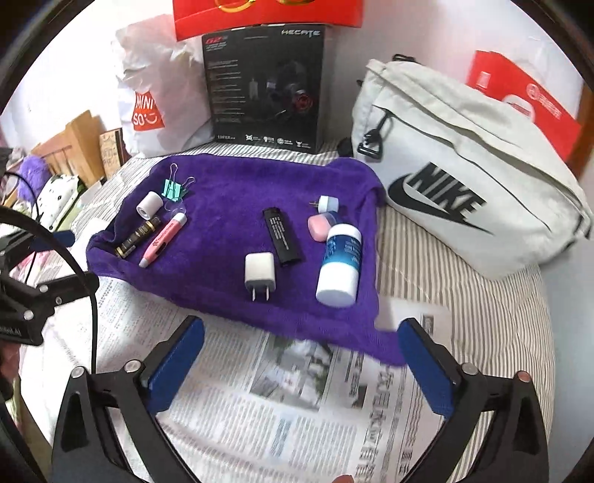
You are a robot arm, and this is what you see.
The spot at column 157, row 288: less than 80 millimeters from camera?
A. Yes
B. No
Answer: B.
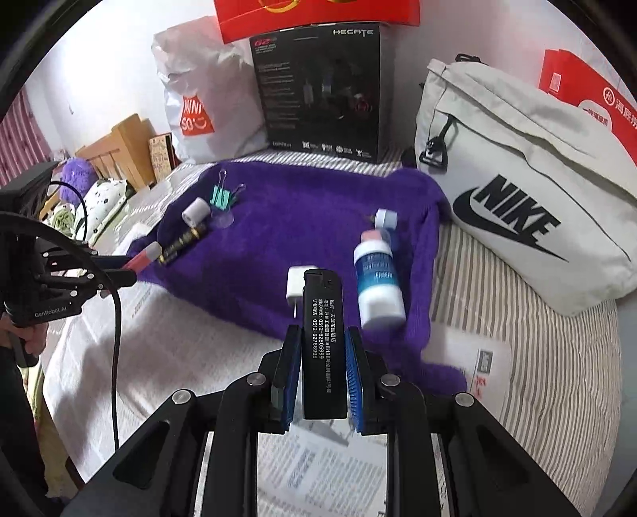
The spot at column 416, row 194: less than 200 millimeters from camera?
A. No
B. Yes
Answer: A.
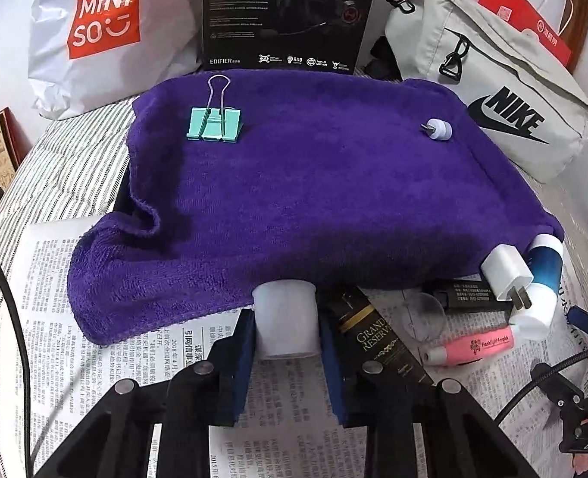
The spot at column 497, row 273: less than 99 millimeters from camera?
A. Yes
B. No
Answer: B.
